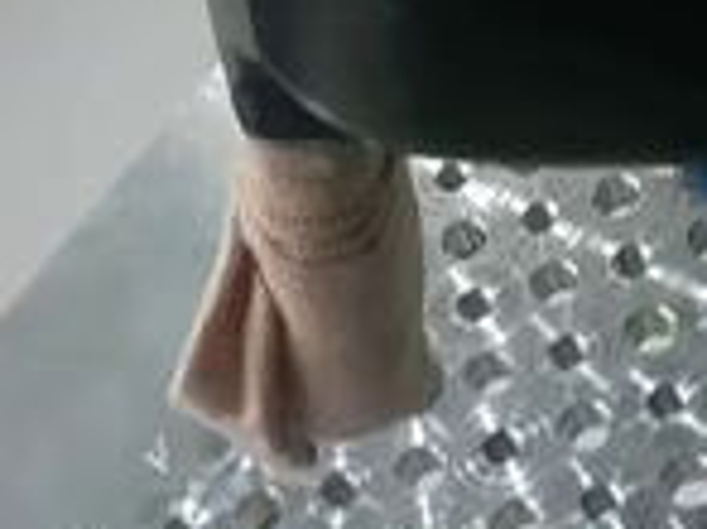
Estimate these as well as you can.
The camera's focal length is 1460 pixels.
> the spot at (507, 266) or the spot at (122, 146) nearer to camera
the spot at (507, 266)
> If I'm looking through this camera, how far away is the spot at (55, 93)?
about 130.4 cm
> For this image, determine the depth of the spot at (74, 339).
about 27.8 cm
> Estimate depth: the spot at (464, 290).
about 25.6 cm
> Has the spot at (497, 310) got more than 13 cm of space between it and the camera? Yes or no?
yes
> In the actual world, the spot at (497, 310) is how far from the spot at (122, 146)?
about 102.7 cm
